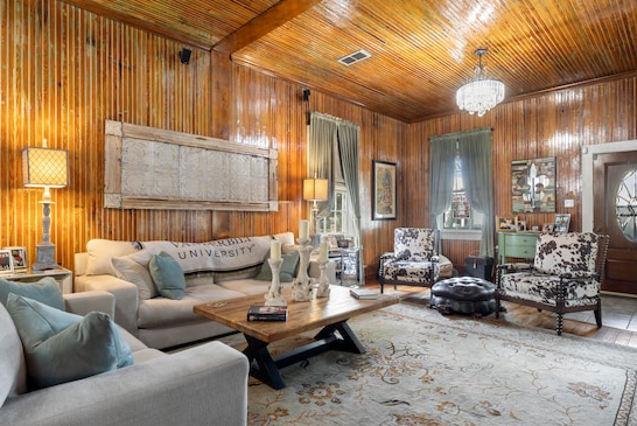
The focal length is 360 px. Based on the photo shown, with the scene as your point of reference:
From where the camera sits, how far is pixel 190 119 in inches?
169

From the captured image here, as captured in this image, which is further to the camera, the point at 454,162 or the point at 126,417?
the point at 454,162

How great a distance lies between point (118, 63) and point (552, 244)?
512 cm

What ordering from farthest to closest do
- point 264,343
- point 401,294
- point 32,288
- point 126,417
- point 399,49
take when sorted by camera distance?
point 401,294 > point 399,49 > point 264,343 > point 32,288 > point 126,417

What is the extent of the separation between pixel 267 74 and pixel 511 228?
4.50m

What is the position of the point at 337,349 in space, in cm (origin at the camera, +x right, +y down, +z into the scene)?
(16, 114, 300)

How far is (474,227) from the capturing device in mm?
6446

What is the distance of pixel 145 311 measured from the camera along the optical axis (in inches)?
114

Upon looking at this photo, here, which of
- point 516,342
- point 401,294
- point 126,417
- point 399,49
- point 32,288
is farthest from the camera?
point 401,294

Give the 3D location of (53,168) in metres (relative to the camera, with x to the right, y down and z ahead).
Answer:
(-2.15, -0.36, 3.01)

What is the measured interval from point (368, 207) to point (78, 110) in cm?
447

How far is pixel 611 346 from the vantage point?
3023 mm

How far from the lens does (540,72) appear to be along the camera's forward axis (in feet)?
16.2

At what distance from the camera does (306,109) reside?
18.2 ft

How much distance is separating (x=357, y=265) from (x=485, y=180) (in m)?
2.69

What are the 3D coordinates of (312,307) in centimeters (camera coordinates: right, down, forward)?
(-4, 70, 267)

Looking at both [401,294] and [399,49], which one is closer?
[399,49]

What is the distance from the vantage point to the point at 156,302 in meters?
2.99

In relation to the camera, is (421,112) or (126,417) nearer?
(126,417)

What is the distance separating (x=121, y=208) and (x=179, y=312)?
4.65 feet

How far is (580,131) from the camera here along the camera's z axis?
528 cm

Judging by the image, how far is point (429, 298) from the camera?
487 cm

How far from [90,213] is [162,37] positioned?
2065mm
